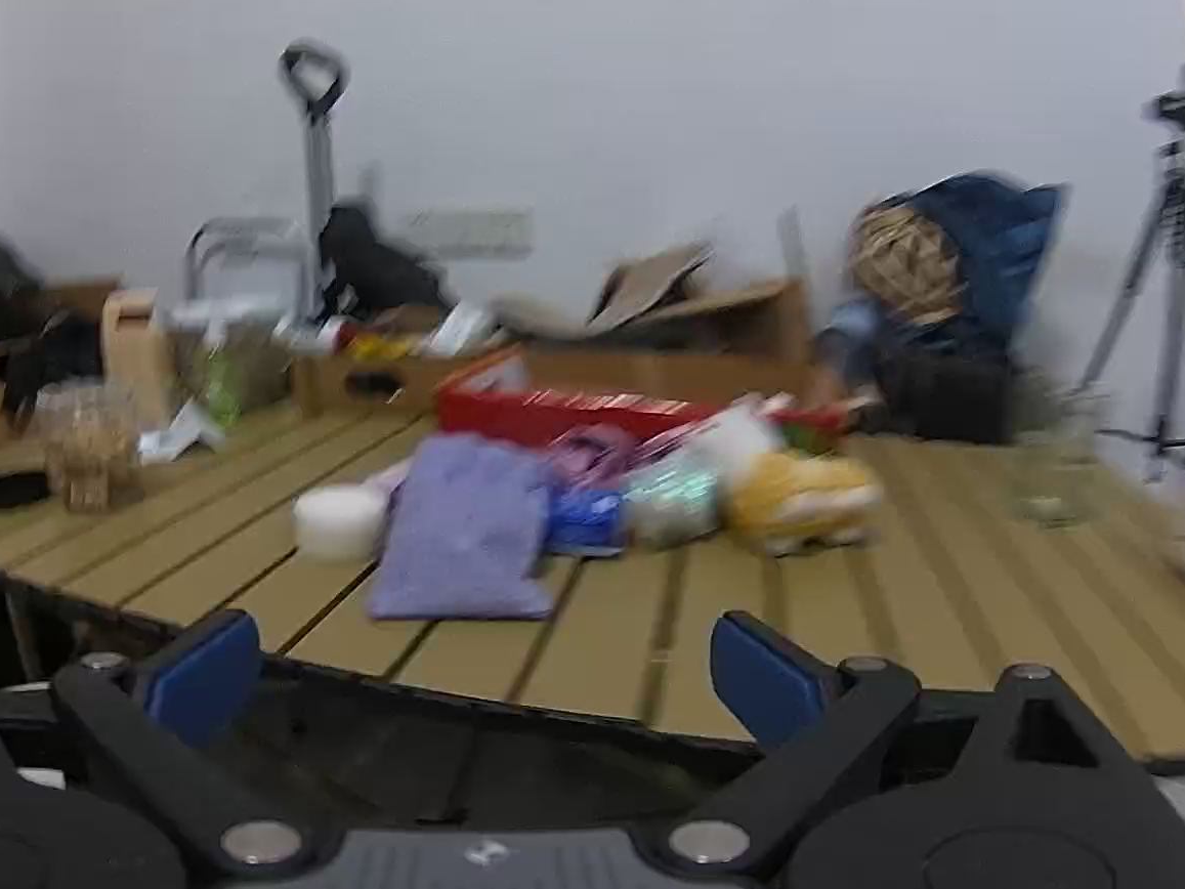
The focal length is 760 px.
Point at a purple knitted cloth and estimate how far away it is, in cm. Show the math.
Location: (467, 530)
Opposite edges: (391, 526), (545, 526)
Apparent span = 545 - 391 = 154 px
Real span ≈ 8.9 cm
Depth = focal length × real span / apparent span = 760 × 8.9 / 154 = 43.9 cm
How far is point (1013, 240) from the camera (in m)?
0.922
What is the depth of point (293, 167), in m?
1.436
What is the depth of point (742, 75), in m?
1.163
